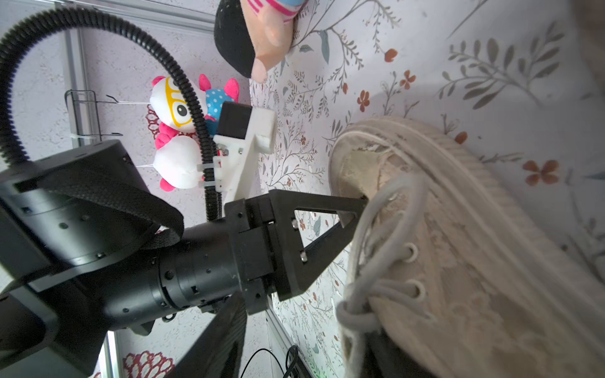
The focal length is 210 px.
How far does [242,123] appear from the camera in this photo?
0.174 metres

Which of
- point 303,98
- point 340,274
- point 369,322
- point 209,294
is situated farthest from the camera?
point 303,98

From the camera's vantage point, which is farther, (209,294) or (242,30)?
(242,30)

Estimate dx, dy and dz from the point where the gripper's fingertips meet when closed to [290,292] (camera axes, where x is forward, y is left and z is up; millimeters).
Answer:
(36, 6, -12)

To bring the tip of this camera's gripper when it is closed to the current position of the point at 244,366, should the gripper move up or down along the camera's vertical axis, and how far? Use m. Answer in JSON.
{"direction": "down", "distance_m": 0.454}

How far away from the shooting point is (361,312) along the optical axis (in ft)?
0.277

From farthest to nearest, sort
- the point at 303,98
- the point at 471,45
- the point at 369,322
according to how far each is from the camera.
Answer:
the point at 303,98 > the point at 471,45 > the point at 369,322

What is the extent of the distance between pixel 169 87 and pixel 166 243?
446 mm

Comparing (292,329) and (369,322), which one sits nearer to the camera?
(369,322)

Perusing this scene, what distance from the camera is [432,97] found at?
0.140m

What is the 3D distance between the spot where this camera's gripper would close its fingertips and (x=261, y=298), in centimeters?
3.8

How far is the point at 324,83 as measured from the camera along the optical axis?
0.818 ft

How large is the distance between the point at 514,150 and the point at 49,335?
26.2 cm

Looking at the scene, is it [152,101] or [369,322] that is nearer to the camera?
[369,322]

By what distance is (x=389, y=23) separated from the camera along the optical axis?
0.164m

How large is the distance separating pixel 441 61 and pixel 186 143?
49.1cm

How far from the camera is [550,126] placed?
0.312ft

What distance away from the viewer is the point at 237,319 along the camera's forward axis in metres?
0.083

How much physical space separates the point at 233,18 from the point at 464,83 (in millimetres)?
267

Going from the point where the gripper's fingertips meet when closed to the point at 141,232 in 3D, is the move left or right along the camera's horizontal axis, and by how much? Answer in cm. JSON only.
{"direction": "left", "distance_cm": 10.4}

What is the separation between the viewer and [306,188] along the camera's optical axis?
1.057 feet

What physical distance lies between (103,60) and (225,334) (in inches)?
26.77

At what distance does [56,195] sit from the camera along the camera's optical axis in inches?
4.31

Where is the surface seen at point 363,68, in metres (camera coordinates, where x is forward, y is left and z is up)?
(0.192, -0.058, 0.099)

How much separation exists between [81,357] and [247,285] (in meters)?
0.107

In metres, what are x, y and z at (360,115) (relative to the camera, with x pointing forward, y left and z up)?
(0.202, -0.058, 0.062)

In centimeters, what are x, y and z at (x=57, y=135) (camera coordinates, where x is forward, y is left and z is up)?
(45.2, 52.1, 9.8)
